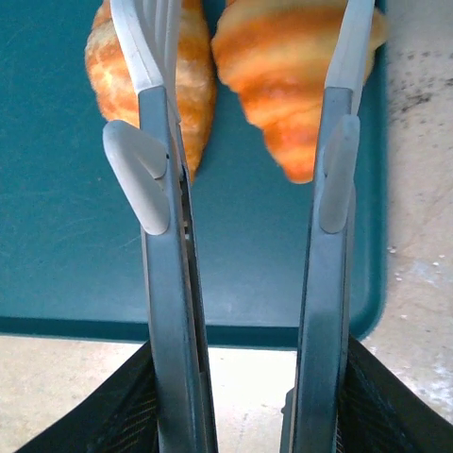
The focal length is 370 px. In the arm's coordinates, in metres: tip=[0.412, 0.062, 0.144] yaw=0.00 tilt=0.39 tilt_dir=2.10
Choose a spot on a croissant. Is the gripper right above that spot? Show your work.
Croissant: at (274, 47)
Where the gripper would land: (297, 248)
Offset right in the picture ≈ -0.006 m
Offset up in the picture ≈ 0.098 m
Picture right, in the arm's axes = (cos(yaw), sin(yaw)) = (cos(0.00), sin(0.00)) = (1.000, 0.000)
Picture up, in the arm's axes = (-sin(yaw), cos(yaw)) = (0.000, 1.000)
Move = offset right × picture right + offset up × picture up = -0.006 × (1.000, 0.000) + 0.098 × (0.000, 1.000) = (-0.006, 0.098) m
Target = tip + move = (0.412, 0.062) + (-0.006, 0.098) = (0.406, 0.160) m
Distance to move = √((-0.006)² + 0.098²) = 0.098 m
Lined up (within 0.02 m)? 0.098 ≥ 0.02, so no
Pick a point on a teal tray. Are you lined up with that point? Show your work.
Teal tray: at (42, 257)
Where the gripper would land: (297, 248)
Offset right in the picture ≈ -0.179 m
Offset up in the picture ≈ -0.014 m
Picture right, in the arm's axes = (cos(yaw), sin(yaw)) = (cos(0.00), sin(0.00)) = (1.000, 0.000)
Picture up, in the arm's axes = (-sin(yaw), cos(yaw)) = (0.000, 1.000)
Move = offset right × picture right + offset up × picture up = -0.179 × (1.000, 0.000) + (-0.014) × (0.000, 1.000) = (-0.179, -0.014) m
Target = tip + move = (0.412, 0.062) + (-0.179, -0.014) = (0.233, 0.048) m
Distance to move = √((-0.179)² + (-0.014)²) = 0.180 m
Lined up (within 0.02 m)? 0.180 ≥ 0.02, so no
